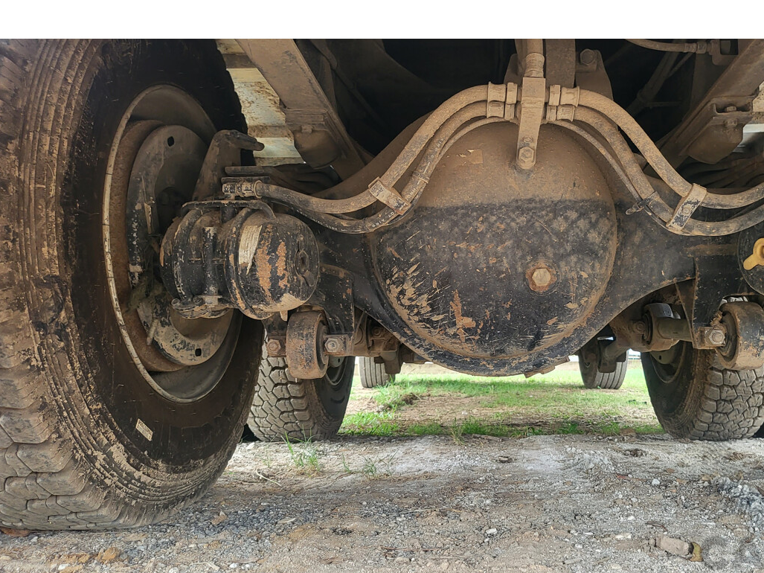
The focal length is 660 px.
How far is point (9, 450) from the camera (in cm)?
89.1
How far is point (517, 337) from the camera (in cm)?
117.7
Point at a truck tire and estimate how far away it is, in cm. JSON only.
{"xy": [707, 394], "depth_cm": 182.4}
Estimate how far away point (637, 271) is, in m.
1.181
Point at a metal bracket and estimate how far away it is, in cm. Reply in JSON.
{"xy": [530, 120], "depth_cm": 98.5}
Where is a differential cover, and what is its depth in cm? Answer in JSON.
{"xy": [500, 253], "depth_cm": 110.1}
